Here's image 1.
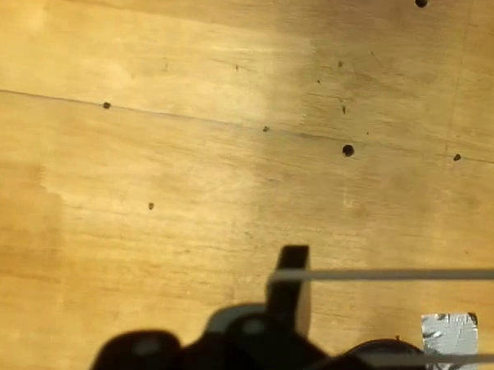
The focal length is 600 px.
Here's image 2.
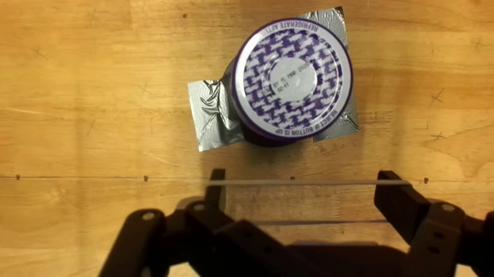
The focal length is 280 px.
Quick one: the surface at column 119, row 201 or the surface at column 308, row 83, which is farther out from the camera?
the surface at column 119, row 201
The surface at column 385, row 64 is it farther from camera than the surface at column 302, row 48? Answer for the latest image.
yes
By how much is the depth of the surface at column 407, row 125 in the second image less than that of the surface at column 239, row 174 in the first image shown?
21cm
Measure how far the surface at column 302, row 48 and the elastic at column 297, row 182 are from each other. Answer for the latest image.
17cm
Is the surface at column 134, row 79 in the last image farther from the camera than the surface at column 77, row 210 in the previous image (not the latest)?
no
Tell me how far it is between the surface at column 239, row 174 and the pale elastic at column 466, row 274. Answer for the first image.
21cm
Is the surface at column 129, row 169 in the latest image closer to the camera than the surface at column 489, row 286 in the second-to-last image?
yes
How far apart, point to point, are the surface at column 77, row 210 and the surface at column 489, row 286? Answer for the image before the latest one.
35cm
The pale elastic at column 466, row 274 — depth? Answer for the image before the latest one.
48cm
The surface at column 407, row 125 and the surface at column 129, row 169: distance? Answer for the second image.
29cm
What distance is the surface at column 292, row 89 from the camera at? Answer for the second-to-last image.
48cm
